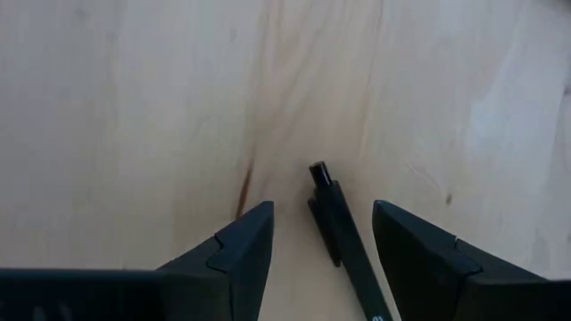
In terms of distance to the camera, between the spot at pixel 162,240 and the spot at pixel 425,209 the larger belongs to the spot at pixel 425,209.
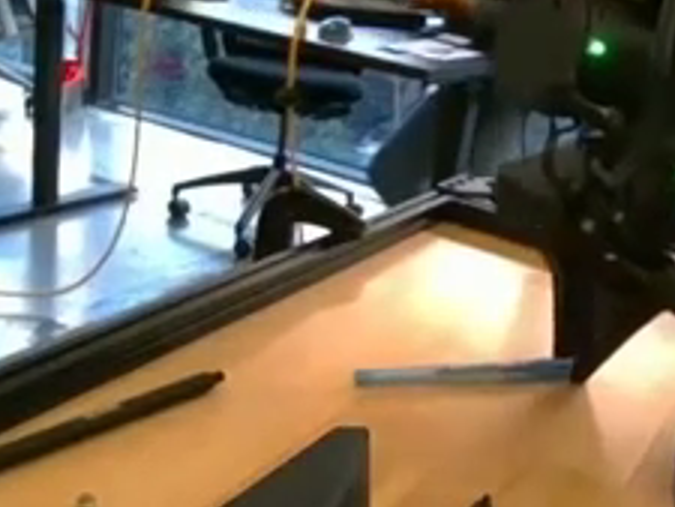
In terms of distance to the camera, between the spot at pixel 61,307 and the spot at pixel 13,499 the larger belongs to the spot at pixel 61,307.
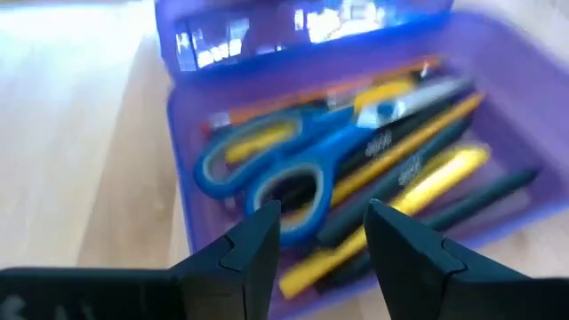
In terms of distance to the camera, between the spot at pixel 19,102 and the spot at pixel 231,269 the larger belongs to the spot at pixel 19,102.
